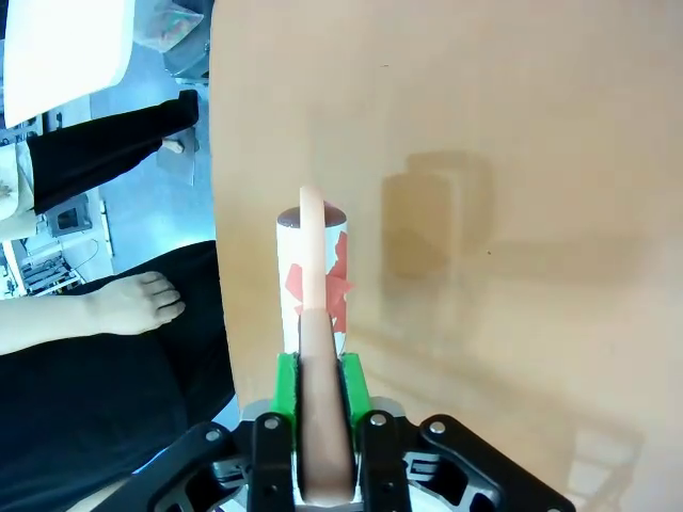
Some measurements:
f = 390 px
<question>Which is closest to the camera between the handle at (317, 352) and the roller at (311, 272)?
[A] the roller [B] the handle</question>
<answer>B</answer>
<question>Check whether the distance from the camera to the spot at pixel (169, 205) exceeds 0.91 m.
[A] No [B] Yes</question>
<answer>B</answer>
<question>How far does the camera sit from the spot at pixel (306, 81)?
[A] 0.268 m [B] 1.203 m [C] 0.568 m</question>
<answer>A</answer>
